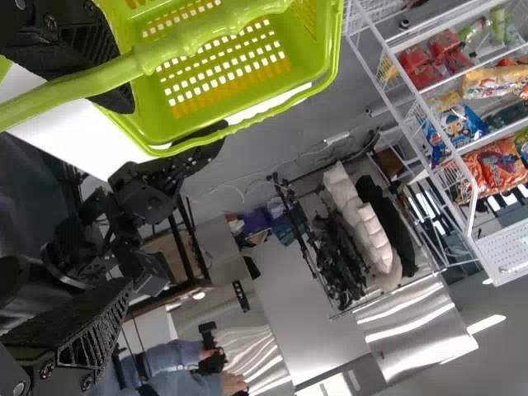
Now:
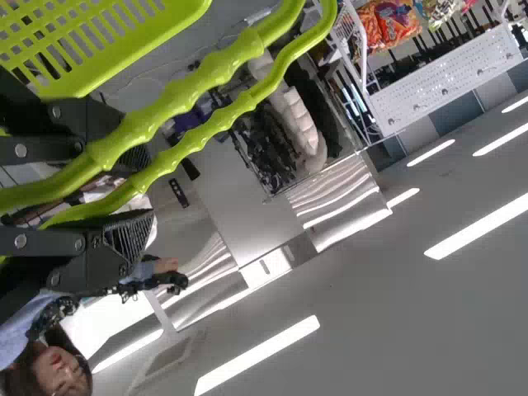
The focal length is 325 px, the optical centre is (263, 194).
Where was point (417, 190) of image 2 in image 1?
[504, 317]
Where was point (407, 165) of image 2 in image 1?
[484, 282]
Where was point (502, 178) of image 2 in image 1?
out of view
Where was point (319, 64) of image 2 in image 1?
[392, 180]
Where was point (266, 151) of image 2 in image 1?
[336, 264]
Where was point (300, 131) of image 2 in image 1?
[373, 247]
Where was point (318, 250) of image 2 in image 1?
[387, 380]
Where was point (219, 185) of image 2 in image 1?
[279, 287]
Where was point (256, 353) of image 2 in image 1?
out of view
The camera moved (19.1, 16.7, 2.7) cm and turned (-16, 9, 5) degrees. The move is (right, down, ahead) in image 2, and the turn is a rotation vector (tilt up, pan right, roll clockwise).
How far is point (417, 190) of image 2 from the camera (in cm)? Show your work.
Match in image 1: (504, 317)
Lens distortion: small
Corrected for the turn = (504, 317) rotated by (16, -9, -5) degrees = (428, 198)
Disparity in x = 428 - 417 = 11 px
Pixels from centre = 428 - 263 = 165 px
Depth = (focal length * move right - pixels from centre * move ahead) / disparity = (325 * 19.1 - 165 * 2.7) / 11 = (6207.5 - 445.5) / 11 = 5762 / 11 = 523.8 cm
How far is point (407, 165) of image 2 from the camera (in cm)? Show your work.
Match in image 1: (484, 282)
Lens distortion: small
Corrected for the turn = (484, 282) rotated by (16, -9, -5) degrees = (414, 171)
Disparity in x = 414 - 407 = 7 px, too small to triangulate
Estimated depth ~ 763.1 cm
